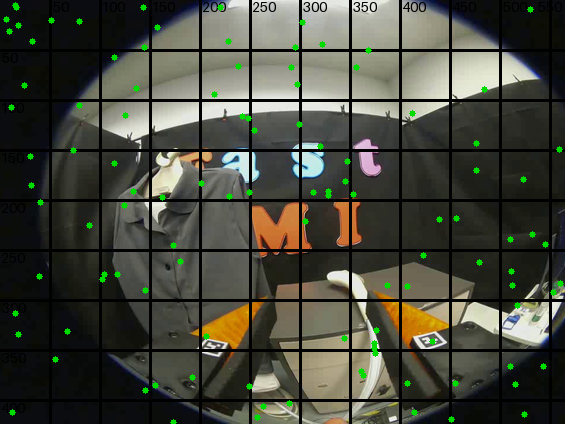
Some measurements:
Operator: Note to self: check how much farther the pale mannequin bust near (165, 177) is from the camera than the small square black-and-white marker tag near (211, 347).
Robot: About 414 mm
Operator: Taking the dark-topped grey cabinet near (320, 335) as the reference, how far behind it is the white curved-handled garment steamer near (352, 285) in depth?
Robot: About 149 mm
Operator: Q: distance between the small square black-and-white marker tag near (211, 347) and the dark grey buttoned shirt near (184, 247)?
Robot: About 425 mm
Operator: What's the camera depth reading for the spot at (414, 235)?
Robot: About 1202 mm
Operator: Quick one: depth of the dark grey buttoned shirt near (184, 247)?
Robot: About 431 mm
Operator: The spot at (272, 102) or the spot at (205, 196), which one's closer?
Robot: The spot at (205, 196)
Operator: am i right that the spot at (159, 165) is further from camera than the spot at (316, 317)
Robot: Yes
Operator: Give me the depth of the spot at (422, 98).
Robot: About 1123 mm
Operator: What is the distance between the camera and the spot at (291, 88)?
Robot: About 1450 mm
